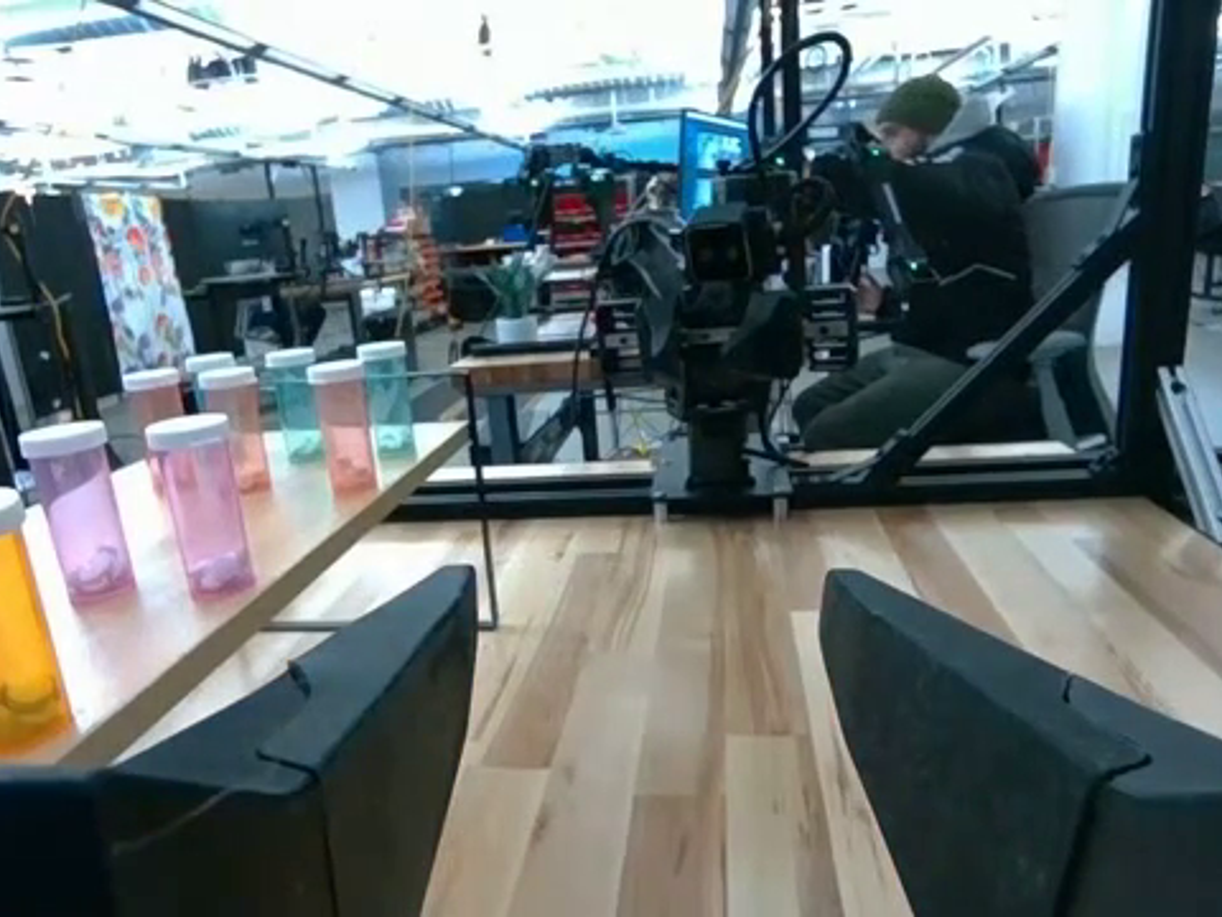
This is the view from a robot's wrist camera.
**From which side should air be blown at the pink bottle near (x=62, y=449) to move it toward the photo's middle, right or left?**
left

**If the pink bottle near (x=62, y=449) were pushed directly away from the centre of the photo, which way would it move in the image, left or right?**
left

